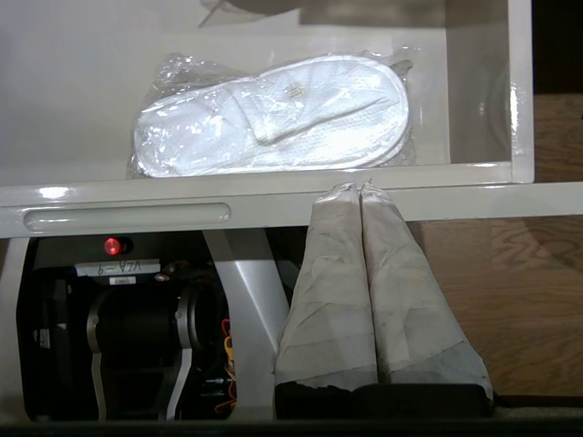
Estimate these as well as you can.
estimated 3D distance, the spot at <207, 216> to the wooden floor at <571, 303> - 83.0cm
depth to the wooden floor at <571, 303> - 74.2cm
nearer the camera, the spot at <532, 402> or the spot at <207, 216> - the spot at <207, 216>
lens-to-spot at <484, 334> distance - 76.2cm
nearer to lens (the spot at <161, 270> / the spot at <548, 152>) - the spot at <161, 270>
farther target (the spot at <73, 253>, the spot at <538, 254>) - the spot at <538, 254>
